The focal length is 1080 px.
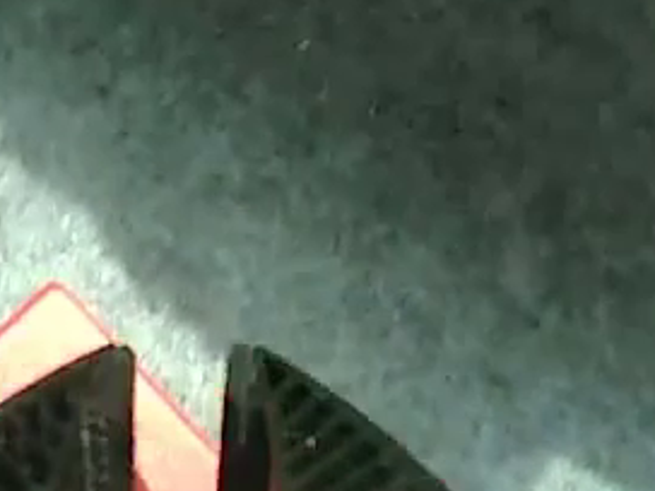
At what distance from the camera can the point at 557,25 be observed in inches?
8.34

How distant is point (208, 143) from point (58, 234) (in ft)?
0.095

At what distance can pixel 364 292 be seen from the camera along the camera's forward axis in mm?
174

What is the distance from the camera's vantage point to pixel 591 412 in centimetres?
18.4

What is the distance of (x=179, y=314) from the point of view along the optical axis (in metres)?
0.161

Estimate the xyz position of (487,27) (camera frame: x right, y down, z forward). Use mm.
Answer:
(29, -40, 202)

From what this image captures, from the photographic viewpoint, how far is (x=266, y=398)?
4.62 inches

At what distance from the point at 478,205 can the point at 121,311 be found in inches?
2.56

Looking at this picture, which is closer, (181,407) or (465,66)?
(181,407)

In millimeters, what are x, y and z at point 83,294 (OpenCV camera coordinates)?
(-36, 7, 157)

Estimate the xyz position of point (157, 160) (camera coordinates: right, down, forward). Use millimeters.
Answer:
(-26, -13, 168)

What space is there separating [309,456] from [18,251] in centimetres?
6.6

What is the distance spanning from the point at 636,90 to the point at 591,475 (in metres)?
0.074

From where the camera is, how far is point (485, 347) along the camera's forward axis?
180 mm

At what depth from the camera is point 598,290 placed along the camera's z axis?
0.191m

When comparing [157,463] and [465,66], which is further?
[465,66]

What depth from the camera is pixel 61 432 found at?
0.108 metres

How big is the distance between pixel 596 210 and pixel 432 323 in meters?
0.041

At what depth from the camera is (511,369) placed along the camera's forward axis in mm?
181
